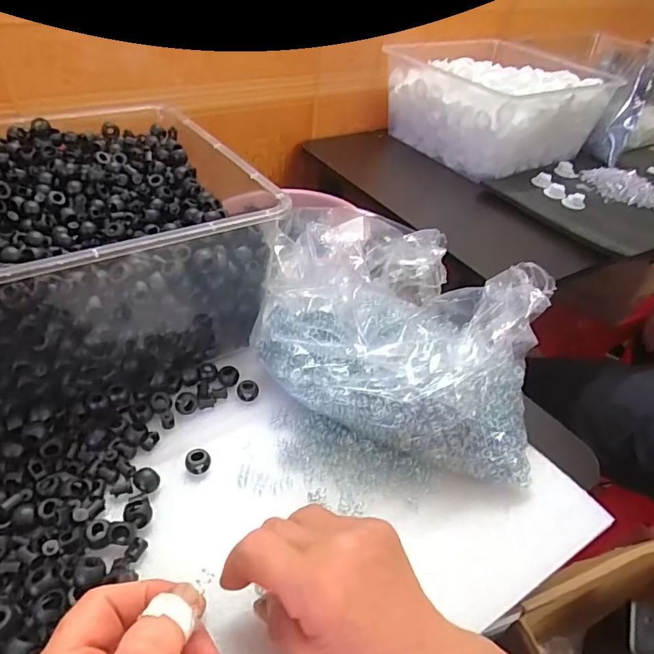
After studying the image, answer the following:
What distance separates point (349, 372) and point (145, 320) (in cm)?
15.8

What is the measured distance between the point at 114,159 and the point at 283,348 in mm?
275

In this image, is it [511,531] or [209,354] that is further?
[209,354]

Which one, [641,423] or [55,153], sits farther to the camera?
[641,423]

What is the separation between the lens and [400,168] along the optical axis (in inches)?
33.90

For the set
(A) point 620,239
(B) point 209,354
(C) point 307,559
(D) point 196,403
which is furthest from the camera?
(A) point 620,239

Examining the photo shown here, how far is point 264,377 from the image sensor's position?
43.4 cm

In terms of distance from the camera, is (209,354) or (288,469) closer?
(288,469)

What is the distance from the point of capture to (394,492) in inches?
14.37

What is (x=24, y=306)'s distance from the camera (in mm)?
321

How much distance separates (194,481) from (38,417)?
12.2cm

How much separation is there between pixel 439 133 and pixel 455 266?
32.3 cm

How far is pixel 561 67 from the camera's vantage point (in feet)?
2.881

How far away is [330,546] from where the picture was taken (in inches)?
9.68

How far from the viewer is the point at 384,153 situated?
89.9cm

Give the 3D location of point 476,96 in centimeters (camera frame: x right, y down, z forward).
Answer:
(21.9, -33.8, 74.3)

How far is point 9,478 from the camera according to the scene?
33.5 centimetres

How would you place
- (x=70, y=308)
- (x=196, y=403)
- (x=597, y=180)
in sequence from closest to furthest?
(x=70, y=308)
(x=196, y=403)
(x=597, y=180)

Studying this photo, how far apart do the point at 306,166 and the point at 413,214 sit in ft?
0.802

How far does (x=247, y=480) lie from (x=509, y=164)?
0.658m

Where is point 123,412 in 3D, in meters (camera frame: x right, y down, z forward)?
(-0.159, 0.067, 0.397)

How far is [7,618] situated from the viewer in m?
0.273

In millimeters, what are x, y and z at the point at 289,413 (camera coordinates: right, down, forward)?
(-30, 69, 409)
